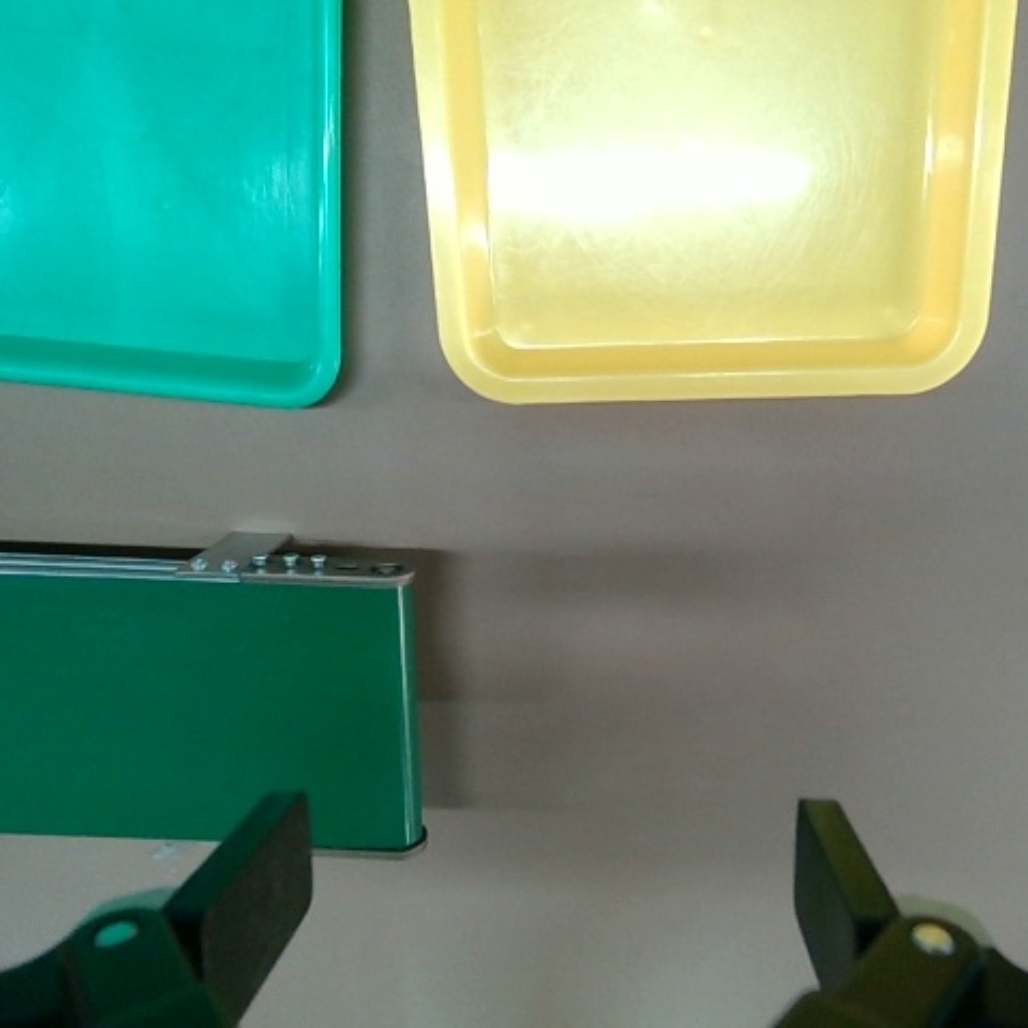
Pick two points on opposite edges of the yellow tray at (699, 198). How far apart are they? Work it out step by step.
Real size ≈ 26.3 cm
Edge pixels: (429, 201), (996, 201)
Size in pixels = 996 − 429 = 567 px
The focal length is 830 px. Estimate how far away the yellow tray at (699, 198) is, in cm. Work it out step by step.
Depth = focal length × real size / size in pixels = 830 × 26.3 / 567 = 38.5 cm
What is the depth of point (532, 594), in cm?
47.0
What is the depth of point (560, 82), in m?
0.394
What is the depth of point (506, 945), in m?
0.541
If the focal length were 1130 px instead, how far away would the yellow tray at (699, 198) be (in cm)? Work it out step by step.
Depth = focal length × real size / size in pixels = 1130 × 26.3 / 567 = 52.4 cm
